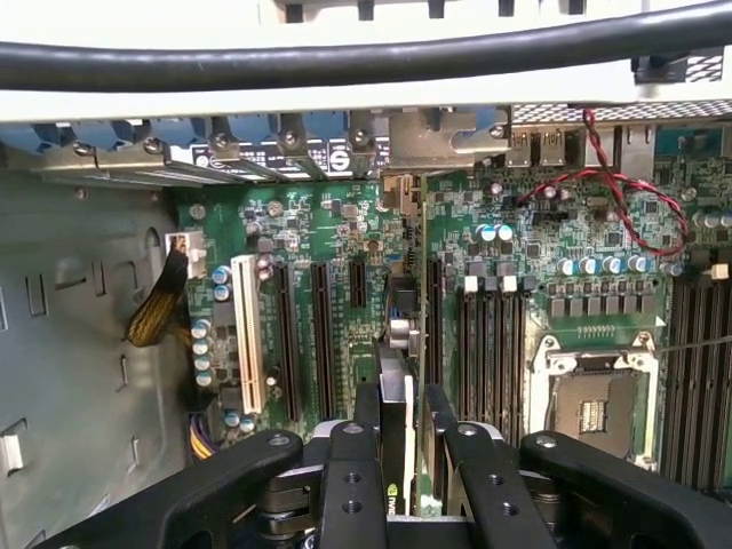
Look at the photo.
> What's the range from the camera to the CPU socket? No need to be exact.
Approximately 26 cm
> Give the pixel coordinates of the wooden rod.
Not found
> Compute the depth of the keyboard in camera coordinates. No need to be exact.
Not in frame
